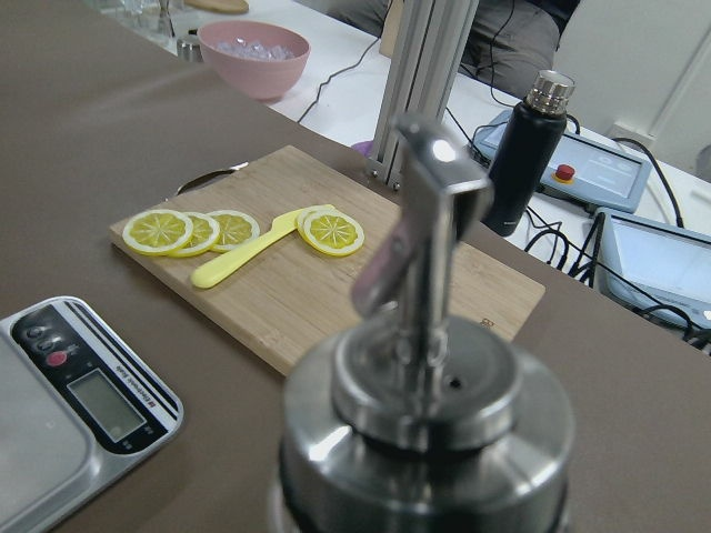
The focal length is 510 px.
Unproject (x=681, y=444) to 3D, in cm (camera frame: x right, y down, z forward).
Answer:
(25.4, 14.1, 40.1)

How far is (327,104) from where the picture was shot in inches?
38.64

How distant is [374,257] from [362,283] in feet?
0.042

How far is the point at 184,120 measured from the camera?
2.094 feet

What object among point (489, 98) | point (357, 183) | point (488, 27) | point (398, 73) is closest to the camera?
point (398, 73)

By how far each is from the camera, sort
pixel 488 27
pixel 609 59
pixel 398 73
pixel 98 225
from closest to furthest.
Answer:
pixel 98 225 → pixel 398 73 → pixel 488 27 → pixel 609 59

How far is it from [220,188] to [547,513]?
0.445 metres

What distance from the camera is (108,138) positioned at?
580 mm

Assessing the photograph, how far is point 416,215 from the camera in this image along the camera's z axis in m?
0.133

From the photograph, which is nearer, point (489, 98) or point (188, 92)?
point (188, 92)

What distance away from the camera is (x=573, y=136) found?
99.7 centimetres

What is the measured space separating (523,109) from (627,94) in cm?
181.4

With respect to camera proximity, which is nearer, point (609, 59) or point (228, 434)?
point (228, 434)

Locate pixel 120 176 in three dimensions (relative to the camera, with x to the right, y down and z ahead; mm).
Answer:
(-244, -92, 531)

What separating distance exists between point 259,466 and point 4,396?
154 millimetres

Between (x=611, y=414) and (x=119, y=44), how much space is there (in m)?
0.806

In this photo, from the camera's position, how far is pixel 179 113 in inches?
25.51

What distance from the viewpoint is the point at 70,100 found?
62.8cm

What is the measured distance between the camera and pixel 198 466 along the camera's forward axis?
32.2cm

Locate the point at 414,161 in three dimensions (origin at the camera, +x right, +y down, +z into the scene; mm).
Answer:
(15, -27, 132)

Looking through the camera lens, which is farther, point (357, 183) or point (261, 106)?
point (261, 106)

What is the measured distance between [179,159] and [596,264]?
552mm

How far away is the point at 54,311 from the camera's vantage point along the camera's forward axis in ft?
1.195
